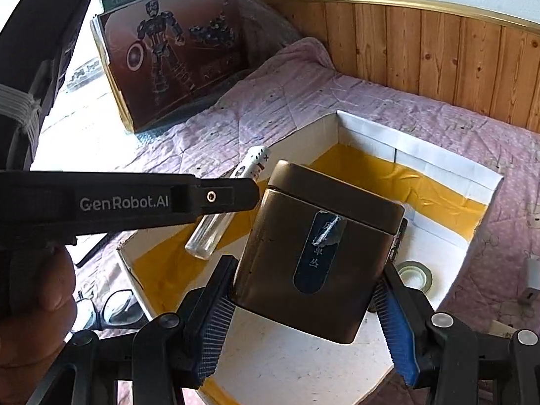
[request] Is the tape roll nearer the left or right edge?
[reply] right
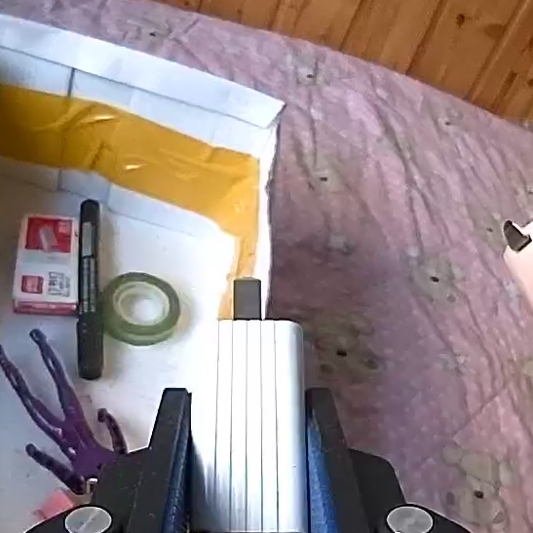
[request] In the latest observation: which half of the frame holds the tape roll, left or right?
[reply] left
